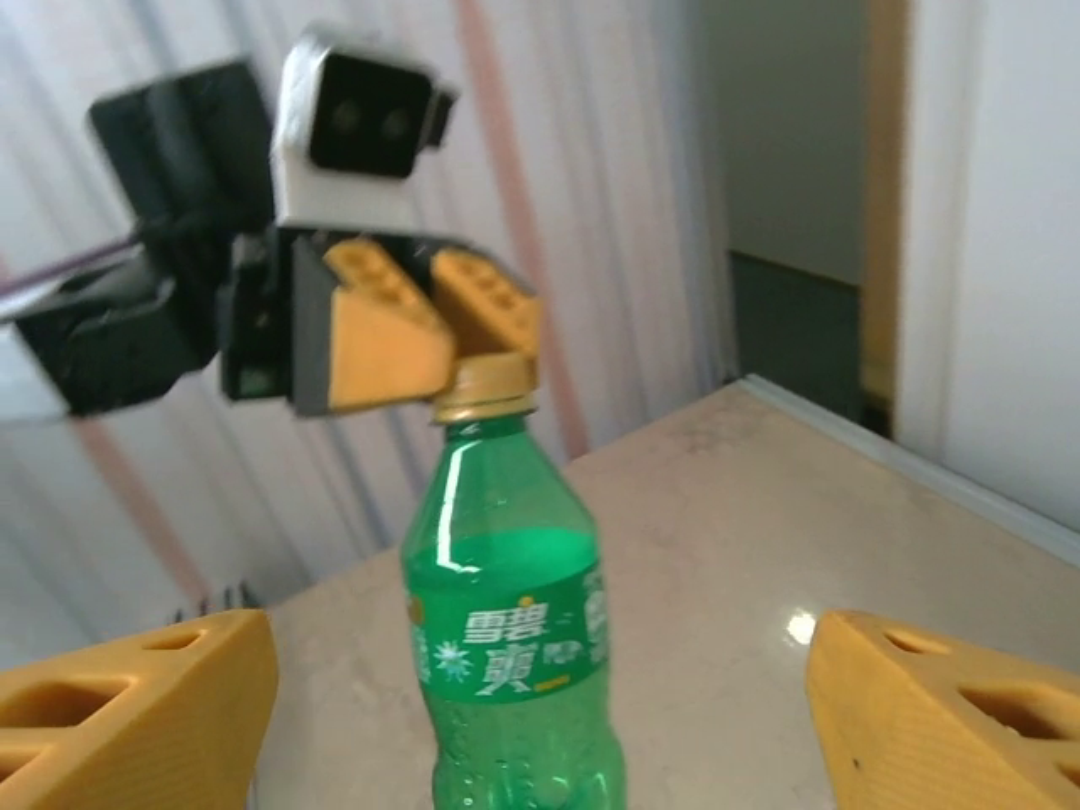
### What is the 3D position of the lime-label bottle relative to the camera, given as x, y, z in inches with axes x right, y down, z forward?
[-0.4, 1.7, 7.2]

